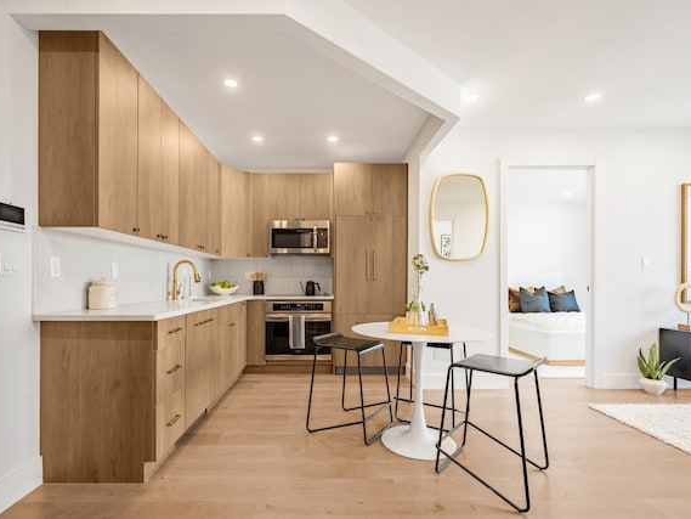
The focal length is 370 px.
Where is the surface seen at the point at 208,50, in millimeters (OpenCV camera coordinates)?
(-839, -1279, 2306)

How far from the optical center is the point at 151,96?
250 centimetres

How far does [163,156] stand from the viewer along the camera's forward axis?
106 inches

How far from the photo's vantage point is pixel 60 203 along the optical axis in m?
1.98

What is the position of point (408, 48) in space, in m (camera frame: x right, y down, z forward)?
(0.40, -1.34, 2.36)

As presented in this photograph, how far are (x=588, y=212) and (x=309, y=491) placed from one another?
3.72 m

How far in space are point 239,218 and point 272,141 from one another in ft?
3.33

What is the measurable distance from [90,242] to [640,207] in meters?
4.83

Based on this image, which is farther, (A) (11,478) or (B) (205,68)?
(B) (205,68)

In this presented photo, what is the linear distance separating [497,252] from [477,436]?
1.84 meters

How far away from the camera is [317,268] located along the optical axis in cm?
483

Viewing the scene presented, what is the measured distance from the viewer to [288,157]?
4.46m

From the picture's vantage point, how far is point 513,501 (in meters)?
1.82

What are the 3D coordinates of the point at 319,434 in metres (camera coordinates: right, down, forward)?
(-0.18, 1.21, 2.60)

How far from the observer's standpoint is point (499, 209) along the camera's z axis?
3.70m

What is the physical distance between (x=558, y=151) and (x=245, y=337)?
381 centimetres

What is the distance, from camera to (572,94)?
2.97 m

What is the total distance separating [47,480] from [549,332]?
483 centimetres

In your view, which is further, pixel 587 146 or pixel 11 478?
pixel 587 146

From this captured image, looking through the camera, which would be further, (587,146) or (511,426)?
(587,146)

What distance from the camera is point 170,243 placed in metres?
2.86

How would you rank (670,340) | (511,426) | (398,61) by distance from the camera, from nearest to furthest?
1. (398,61)
2. (511,426)
3. (670,340)

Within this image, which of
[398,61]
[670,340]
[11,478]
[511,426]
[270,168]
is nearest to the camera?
[11,478]
